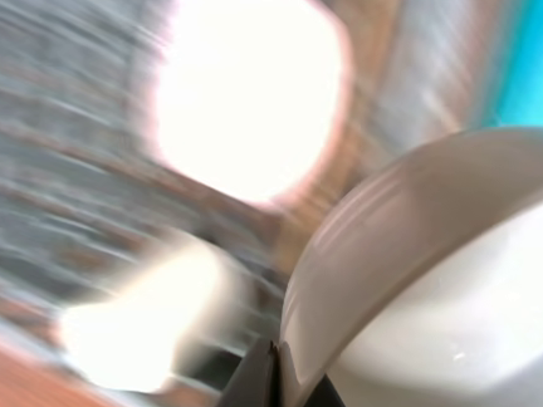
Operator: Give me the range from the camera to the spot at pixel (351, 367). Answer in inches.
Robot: 5.1 in
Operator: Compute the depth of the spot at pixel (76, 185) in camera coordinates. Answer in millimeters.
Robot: 323 mm
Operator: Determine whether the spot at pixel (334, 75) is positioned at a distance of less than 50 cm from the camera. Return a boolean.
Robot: true
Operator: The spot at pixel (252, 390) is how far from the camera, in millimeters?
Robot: 68 mm
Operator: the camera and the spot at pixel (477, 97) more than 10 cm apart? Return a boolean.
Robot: true
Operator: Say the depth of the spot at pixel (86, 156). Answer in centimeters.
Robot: 31.6 cm
